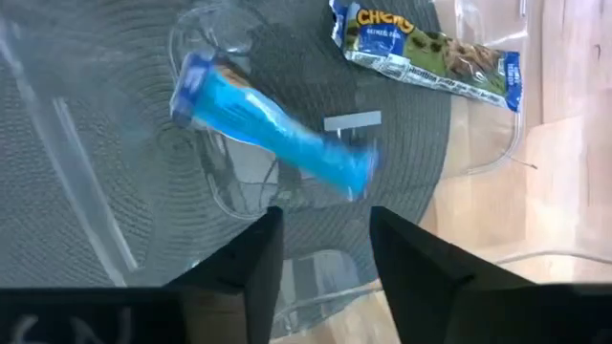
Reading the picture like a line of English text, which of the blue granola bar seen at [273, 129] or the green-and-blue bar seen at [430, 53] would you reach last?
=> The green-and-blue bar.
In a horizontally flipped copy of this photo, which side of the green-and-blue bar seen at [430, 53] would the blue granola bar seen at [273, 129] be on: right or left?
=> Right.
